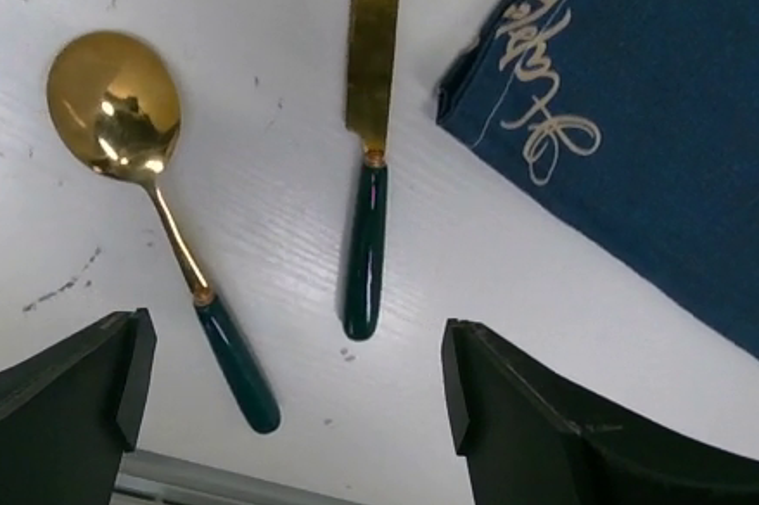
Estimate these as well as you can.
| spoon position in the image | (116, 120) |
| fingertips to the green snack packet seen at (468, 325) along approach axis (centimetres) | Can't see any green snack packet. |
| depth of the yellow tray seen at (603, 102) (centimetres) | Can't see any yellow tray. |
